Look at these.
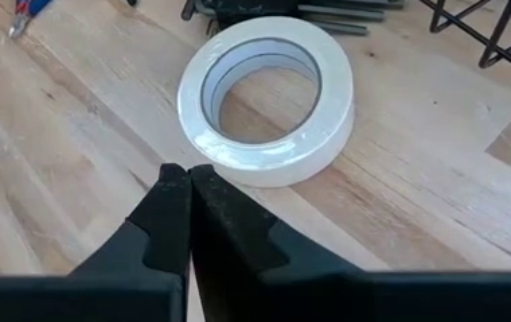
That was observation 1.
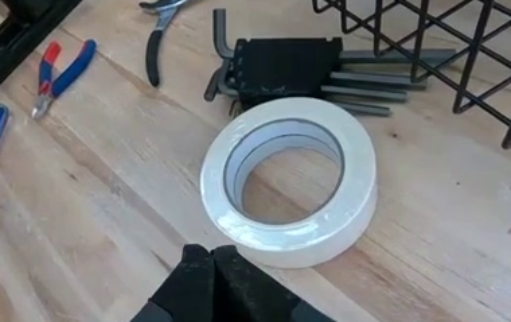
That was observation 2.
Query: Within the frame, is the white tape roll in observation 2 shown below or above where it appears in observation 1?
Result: below
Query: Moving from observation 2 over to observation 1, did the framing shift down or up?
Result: down
